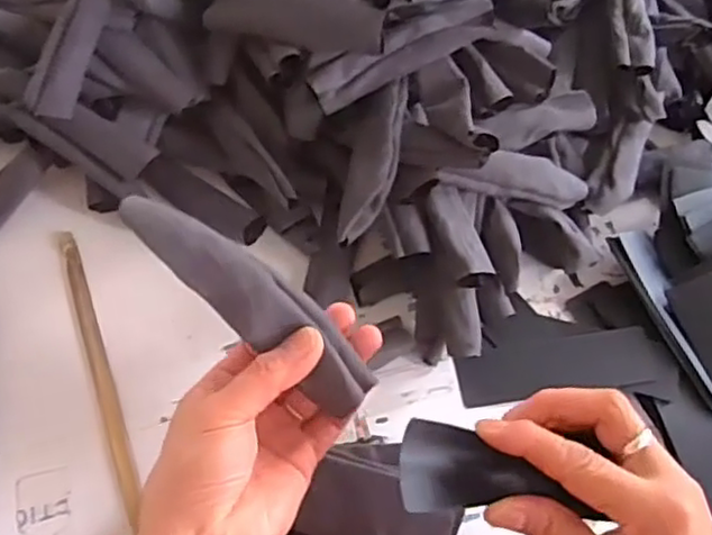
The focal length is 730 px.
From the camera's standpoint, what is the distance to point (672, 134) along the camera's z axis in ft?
2.323

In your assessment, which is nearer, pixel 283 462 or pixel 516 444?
pixel 516 444

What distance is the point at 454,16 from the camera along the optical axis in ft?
1.807

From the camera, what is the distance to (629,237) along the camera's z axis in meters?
0.597

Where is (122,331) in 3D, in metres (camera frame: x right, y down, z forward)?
(-0.185, 0.050, 0.578)

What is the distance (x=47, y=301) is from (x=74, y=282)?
2.6 cm

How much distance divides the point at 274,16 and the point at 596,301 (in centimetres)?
34.2

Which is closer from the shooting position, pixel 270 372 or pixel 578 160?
pixel 270 372

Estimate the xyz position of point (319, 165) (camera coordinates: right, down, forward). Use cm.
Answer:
(-3.1, -8.6, 61.5)

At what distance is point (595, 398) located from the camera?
335 mm

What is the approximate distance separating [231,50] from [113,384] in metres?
0.280

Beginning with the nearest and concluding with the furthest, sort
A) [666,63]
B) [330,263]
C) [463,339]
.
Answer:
[463,339]
[330,263]
[666,63]

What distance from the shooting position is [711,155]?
0.655 metres

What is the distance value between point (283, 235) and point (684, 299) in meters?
0.330

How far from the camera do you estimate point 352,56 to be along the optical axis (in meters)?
0.550

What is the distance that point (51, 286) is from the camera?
0.598m

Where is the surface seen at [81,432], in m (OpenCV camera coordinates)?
(-0.201, 0.121, 0.535)

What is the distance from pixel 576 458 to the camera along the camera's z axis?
12.47 inches

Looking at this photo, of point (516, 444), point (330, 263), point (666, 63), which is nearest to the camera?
point (516, 444)

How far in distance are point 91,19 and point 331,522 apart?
404 millimetres

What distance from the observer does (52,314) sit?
0.585 m

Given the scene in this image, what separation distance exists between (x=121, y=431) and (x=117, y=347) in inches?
2.73

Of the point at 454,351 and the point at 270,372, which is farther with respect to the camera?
the point at 454,351
